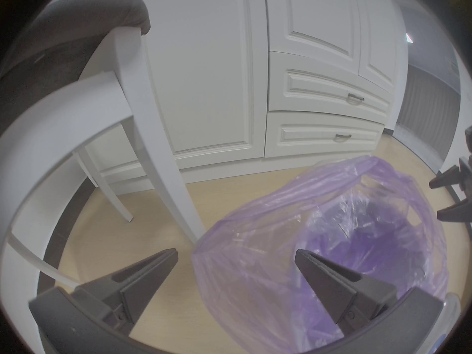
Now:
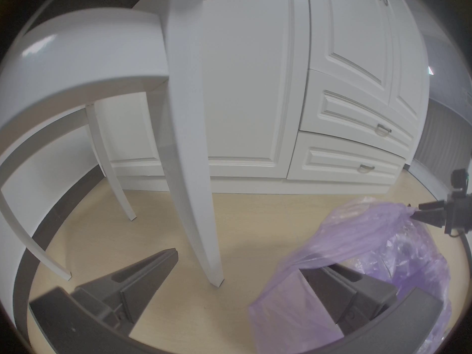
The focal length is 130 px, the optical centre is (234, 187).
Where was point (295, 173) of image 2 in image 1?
[271, 150]
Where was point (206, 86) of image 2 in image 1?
[173, 85]
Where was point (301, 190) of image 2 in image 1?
[281, 165]
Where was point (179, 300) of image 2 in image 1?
[184, 281]
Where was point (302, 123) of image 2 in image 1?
[270, 103]
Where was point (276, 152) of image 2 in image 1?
[249, 134]
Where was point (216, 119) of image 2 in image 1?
[188, 114]
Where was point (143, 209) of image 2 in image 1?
[138, 209]
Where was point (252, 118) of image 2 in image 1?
[221, 107]
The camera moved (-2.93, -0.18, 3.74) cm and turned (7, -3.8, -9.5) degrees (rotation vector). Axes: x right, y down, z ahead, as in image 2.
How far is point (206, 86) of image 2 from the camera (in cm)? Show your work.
Same point in image 1: (173, 85)
Lens distortion: too large to triangulate
Depth ~ 28.7 cm
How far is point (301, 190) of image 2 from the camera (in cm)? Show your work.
Same point in image 1: (281, 165)
Lens distortion: too large to triangulate
Depth ~ 50.9 cm
